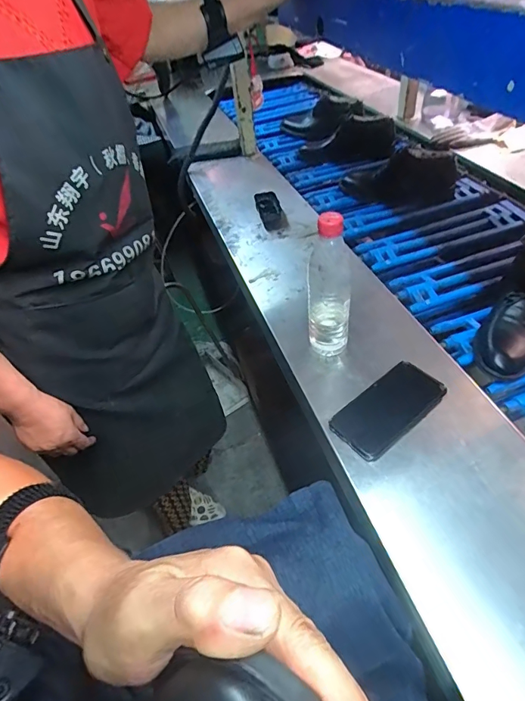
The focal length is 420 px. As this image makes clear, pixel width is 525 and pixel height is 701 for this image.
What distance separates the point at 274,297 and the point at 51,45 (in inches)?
19.00

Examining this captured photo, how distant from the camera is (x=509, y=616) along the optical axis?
0.405 metres

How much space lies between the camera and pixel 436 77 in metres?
0.478

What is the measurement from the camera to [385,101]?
66.10 inches

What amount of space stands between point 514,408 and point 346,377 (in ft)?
0.805

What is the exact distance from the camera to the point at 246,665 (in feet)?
0.457

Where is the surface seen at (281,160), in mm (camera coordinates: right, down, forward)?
(62, -611, 1353)

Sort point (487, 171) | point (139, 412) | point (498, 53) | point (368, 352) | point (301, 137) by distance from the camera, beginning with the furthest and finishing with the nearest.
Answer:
point (301, 137)
point (487, 171)
point (139, 412)
point (368, 352)
point (498, 53)

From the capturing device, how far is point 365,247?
0.932 m

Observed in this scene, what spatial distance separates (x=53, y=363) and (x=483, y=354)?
0.663 meters

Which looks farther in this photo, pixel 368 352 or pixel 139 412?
pixel 139 412

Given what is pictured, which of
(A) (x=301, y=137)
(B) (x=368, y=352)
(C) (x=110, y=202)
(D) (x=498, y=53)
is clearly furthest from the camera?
(A) (x=301, y=137)

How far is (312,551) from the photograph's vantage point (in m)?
0.414

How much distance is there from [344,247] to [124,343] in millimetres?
387

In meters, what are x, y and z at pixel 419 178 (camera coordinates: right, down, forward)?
(0.390, -0.428, 1.042)

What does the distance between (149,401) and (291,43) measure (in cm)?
223.7

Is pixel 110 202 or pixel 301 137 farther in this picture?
pixel 301 137

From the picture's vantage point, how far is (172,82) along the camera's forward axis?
1983 mm

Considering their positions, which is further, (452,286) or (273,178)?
(273,178)

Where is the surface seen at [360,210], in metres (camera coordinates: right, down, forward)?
(0.248, -0.353, 1.061)

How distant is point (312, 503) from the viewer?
49.9cm

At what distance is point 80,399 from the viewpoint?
66.4cm

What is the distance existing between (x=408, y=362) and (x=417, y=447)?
0.456 ft
